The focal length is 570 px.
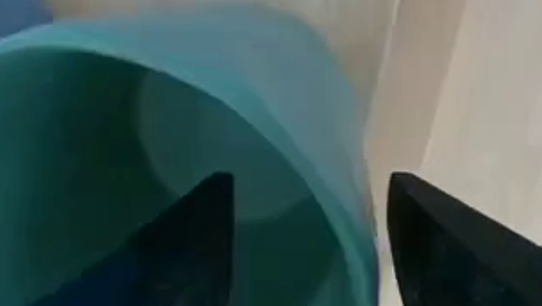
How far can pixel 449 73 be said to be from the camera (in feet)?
1.00

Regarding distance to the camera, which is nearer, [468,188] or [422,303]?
[422,303]

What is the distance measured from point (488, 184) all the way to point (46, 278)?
0.843 ft

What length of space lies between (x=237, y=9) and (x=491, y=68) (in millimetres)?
191

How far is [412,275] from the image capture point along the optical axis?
0.312ft

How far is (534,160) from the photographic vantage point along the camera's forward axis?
314mm

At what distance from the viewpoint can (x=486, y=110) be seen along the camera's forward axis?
0.31 metres

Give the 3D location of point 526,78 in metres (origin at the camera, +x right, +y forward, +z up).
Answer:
(0.134, 0.299, 0.039)

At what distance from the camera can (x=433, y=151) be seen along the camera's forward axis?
1.059ft

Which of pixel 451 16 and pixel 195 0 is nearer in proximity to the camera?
pixel 195 0

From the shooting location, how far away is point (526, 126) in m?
0.31

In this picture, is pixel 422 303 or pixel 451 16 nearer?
pixel 422 303

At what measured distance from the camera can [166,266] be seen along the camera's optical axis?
70mm

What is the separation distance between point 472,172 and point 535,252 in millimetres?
259

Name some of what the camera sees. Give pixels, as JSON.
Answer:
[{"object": "sage green mug", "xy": [127, 177]}]

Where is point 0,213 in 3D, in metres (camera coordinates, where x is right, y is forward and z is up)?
(-0.059, 0.125, -0.013)

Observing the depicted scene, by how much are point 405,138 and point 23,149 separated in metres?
0.23

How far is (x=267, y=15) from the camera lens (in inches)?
6.17
